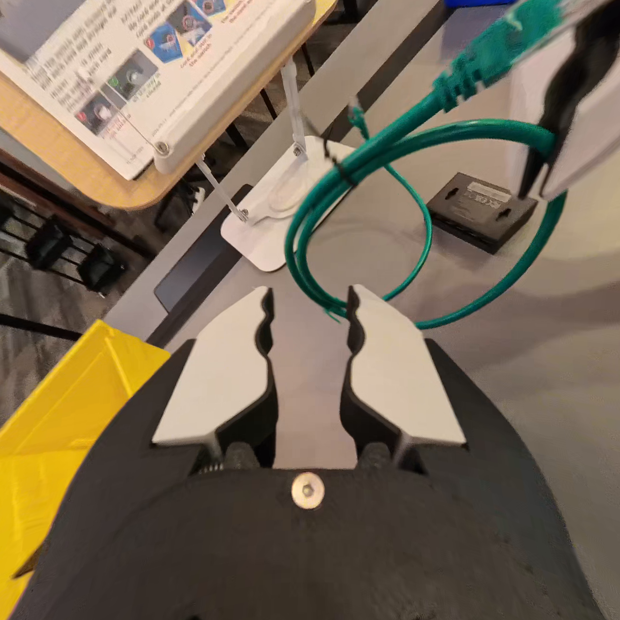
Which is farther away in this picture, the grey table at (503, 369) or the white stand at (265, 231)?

I'd go with the white stand.

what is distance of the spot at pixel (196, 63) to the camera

Maybe 23 cm.

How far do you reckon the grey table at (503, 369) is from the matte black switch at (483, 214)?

~15 cm

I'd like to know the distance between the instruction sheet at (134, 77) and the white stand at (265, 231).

Roughly 21 cm.

